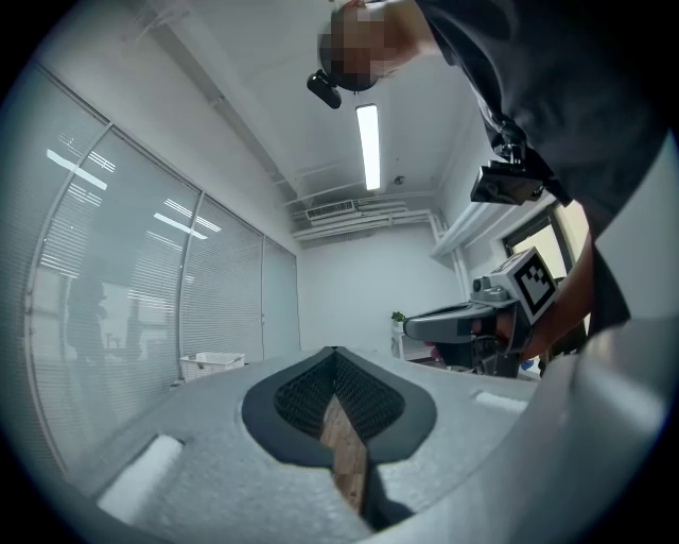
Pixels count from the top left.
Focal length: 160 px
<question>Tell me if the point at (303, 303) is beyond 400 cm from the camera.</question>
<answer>No</answer>
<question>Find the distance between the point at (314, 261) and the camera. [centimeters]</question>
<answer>It's 342 cm away.</answer>
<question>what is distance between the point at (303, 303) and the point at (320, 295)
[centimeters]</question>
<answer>39 cm</answer>
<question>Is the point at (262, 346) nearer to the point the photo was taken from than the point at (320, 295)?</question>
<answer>Yes</answer>
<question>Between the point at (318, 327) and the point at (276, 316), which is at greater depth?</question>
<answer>It's the point at (318, 327).</answer>
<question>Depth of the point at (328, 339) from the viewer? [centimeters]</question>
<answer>299 cm from the camera.</answer>
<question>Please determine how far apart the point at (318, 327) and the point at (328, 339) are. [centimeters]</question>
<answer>Best guess: 30 cm.</answer>
